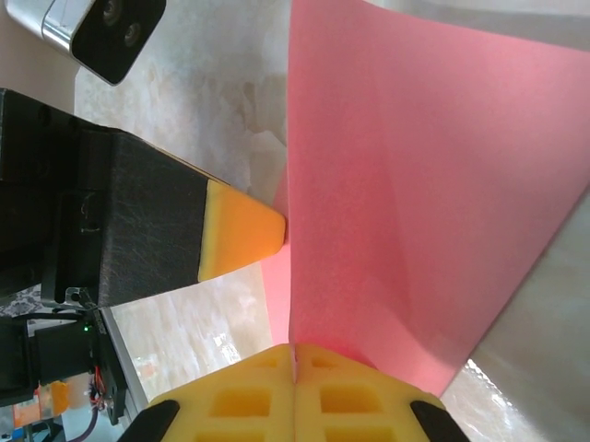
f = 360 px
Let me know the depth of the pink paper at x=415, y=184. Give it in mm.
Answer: 101 mm
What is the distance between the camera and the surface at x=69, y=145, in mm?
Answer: 105 mm
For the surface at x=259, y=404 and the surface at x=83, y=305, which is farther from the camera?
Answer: the surface at x=83, y=305
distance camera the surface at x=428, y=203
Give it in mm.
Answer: 99 mm
